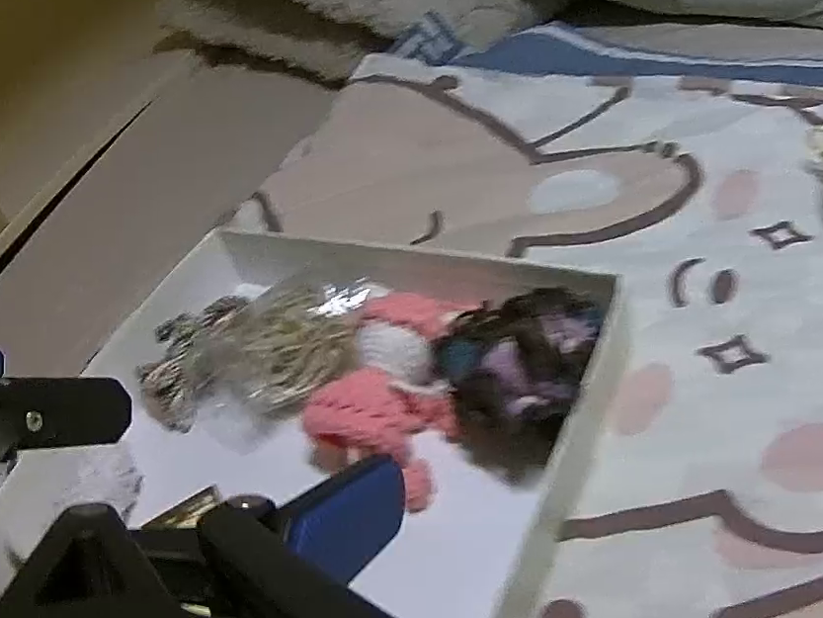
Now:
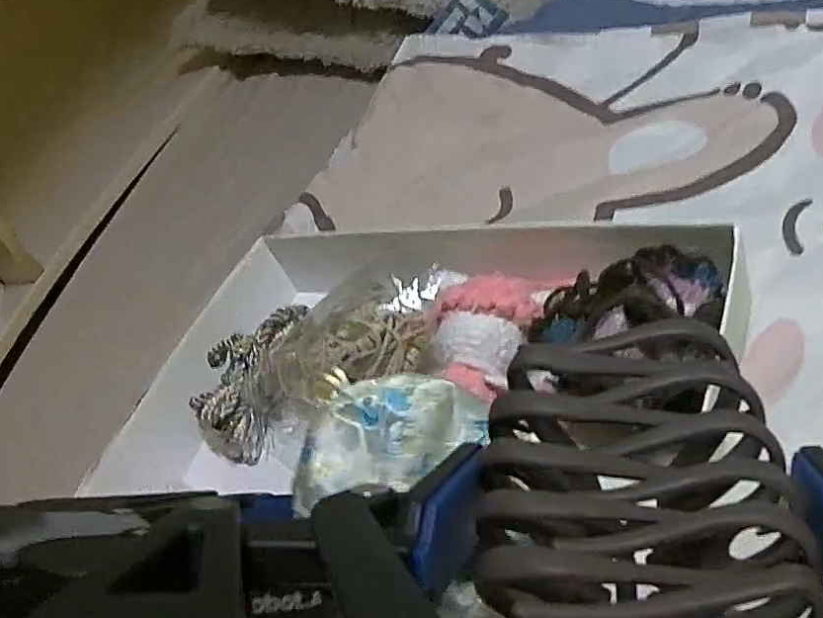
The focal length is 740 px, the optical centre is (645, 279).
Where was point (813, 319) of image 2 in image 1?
[682, 366]
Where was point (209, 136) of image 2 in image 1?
[176, 119]
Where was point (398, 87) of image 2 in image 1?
[353, 102]
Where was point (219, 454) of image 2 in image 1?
[156, 420]
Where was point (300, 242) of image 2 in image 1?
[248, 238]
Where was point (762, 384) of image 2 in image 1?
[626, 418]
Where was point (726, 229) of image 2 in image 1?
[612, 280]
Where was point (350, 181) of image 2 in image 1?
[299, 186]
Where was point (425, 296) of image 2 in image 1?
[351, 304]
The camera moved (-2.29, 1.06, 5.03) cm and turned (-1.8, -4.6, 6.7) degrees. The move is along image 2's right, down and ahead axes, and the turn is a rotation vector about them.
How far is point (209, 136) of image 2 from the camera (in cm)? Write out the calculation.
Same point in image 1: (176, 119)
Lens distortion: too large to triangulate
Estimated depth ≈ 68.2 cm
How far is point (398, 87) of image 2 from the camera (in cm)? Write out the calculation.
Same point in image 1: (353, 102)
Lens distortion: too large to triangulate
Estimated depth ≈ 55.9 cm
